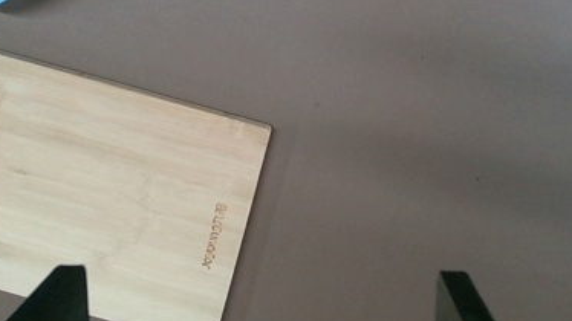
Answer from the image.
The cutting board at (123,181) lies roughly 0.43m from the fingertips.
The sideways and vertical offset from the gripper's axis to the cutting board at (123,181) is 0.16m left and 0.07m down.
